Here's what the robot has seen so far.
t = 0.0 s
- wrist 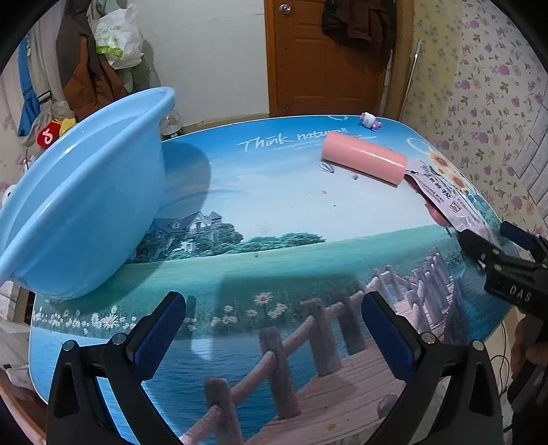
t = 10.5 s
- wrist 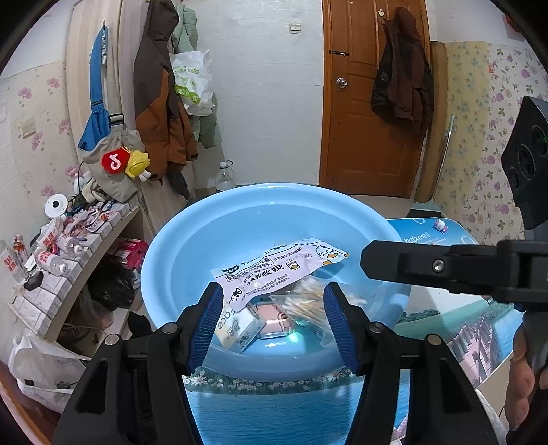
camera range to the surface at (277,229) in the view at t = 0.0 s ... 15.9 cm.
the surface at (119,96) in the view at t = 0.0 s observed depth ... 65.6 cm.
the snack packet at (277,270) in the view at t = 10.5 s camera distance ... 22.5 cm.
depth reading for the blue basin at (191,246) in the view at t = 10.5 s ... 24.2 cm.
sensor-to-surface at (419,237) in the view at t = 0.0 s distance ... 15.0 cm.
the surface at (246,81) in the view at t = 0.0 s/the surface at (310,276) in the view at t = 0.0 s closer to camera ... The surface at (310,276) in the view at t = 0.0 s.
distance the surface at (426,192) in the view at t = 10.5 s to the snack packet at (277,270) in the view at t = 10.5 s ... 177.8 cm.
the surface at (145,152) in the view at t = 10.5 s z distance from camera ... 76.4 cm.
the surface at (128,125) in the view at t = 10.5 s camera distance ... 67.3 cm.
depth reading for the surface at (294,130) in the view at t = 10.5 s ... 138.5 cm.
